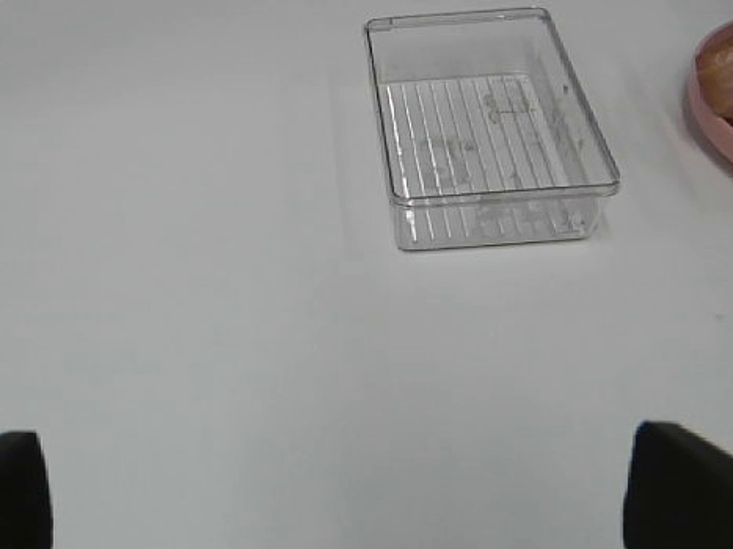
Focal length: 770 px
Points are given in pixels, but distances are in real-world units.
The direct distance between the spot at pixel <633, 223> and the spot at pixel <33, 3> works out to 0.531 m.
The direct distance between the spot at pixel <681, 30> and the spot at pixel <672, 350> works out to 0.324 m.
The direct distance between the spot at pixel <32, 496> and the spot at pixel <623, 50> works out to 0.604 m.
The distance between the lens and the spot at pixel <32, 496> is 0.111 m.
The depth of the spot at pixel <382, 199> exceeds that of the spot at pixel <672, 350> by 0.078 m.
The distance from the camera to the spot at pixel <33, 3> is 0.671 m.
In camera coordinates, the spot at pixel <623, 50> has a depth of 0.620 m.
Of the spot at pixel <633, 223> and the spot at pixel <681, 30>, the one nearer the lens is the spot at pixel <633, 223>.
